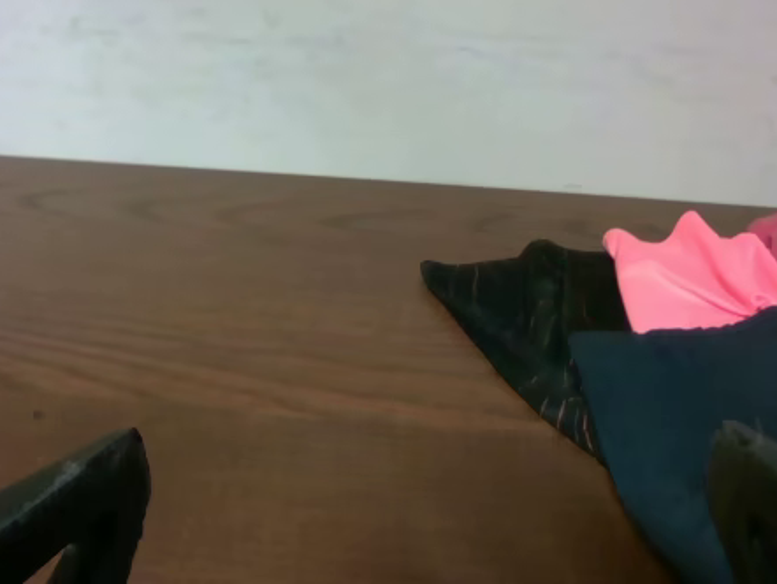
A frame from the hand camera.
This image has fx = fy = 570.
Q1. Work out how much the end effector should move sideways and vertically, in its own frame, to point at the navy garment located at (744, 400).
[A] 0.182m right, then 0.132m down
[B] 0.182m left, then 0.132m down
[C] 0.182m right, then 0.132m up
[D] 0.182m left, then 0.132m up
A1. [A]

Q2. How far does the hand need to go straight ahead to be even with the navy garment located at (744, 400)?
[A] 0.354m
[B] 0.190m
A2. [B]

